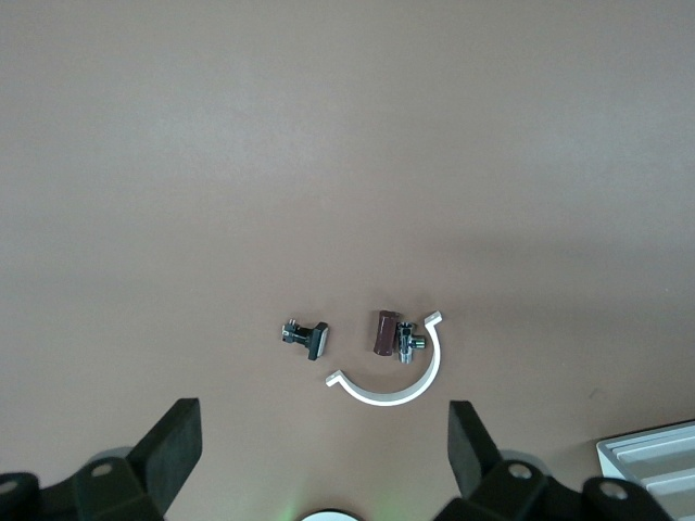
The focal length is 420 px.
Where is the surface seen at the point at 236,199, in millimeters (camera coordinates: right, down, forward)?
(-165, -95, 605)

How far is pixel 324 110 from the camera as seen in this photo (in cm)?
57.3

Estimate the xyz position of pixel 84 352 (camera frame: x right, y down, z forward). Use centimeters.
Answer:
(-42.6, 13.9, 66.6)

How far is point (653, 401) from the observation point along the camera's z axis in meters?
0.628

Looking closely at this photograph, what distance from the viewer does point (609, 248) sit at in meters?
0.587

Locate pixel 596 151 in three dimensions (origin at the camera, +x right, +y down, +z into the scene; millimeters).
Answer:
(331, -154, 563)

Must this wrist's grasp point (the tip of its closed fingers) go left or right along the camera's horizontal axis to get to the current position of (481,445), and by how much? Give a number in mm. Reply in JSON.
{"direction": "right", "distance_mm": 48}

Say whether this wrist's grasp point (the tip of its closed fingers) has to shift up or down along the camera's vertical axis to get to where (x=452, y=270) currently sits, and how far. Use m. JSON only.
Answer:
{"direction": "up", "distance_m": 0.054}

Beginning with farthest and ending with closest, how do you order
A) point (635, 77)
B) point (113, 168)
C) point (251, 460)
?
point (251, 460)
point (113, 168)
point (635, 77)

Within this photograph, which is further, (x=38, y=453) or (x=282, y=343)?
(x=38, y=453)

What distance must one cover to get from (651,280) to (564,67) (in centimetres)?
32.0

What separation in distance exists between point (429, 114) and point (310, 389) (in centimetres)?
44.1

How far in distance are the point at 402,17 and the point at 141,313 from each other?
22.28 inches

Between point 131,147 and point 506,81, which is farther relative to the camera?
point 131,147

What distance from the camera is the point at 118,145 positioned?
23.55 inches

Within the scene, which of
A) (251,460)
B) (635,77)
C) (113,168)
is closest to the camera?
(635,77)

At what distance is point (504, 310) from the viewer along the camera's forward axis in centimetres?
61.4

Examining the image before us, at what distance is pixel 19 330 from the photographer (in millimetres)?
664

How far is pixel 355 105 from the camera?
57.0 cm

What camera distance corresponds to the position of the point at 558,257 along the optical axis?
594 mm

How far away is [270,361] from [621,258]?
1.751ft

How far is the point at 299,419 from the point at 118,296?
0.339m

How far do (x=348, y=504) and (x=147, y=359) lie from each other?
0.403 m

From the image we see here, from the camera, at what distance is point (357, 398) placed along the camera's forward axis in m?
0.654

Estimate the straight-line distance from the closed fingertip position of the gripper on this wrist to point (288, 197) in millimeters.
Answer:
471

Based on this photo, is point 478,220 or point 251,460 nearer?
point 478,220

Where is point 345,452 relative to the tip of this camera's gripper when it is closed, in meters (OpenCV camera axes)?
(0.002, 0.238, 0.509)
